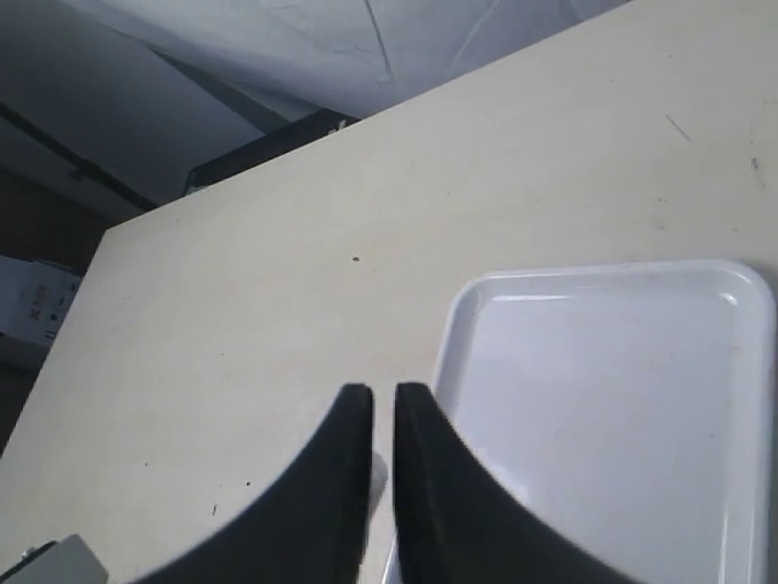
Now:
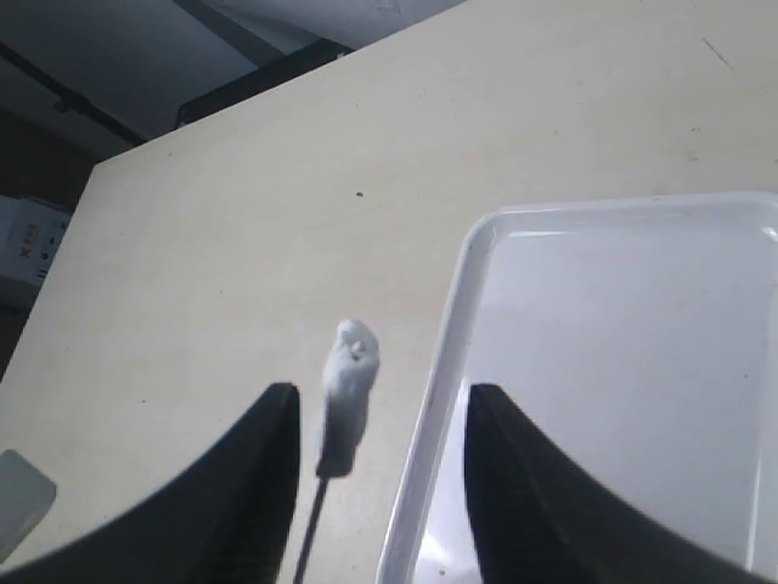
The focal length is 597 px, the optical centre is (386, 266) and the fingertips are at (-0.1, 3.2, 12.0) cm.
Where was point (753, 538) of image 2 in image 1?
out of view
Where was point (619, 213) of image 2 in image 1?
[595, 279]
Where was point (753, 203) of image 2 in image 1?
[714, 271]
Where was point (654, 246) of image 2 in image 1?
[627, 310]
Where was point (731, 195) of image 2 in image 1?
[694, 263]
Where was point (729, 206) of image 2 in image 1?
[693, 273]
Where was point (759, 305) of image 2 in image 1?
[722, 368]
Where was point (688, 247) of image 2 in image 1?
[658, 311]
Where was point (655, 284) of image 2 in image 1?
[629, 346]
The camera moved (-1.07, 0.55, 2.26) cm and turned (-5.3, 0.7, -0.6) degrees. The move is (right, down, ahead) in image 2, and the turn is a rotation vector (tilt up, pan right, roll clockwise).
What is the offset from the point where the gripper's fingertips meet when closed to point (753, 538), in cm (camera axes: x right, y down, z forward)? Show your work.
In image 1: out of view, so can't triangulate
Depth: about 24.8 cm
Right of the camera: about 15.1 cm
Down from the camera: about 11.2 cm
Offset = (right, down, depth) - fingertips = (15.1, 11.2, 24.8) - (-0.1, 3.2, 12.0) = (15.2, 8.0, 12.8) cm
Between the fingers? no
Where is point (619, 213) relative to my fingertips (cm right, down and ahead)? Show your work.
In image 1: (595, 279)
Lens distortion: small
Without the rotation = (595, 279) rotated by (5.3, -0.7, 0.6) degrees = (587, 226)
Shift in x = 587 - 619 = -32 px
Pixels from centre = 587 - 386 = 201 px
Depth = (focal length * move right - pixels from centre * move ahead) / shift = (597 * (-1.07) - 201 * 2.26) / (-32) = (-638.79 - 454.26) / (-32) = -1093.05 / (-32) = 34.2 cm
Right of the camera = (x - centre x) * depth / focal length = (619 - 386) * 34.2 / 597 = 13.3 cm
Down from the camera = (y - centre y) * depth / focal length = (213 - 266) * 34.2 / 597 = -3.0 cm
Offset = (right, down, depth) - fingertips = (13.3, -3.0, 34.2) - (-0.1, 3.2, 12.0) = (13.4, -6.2, 22.2) cm
Between the fingers? no
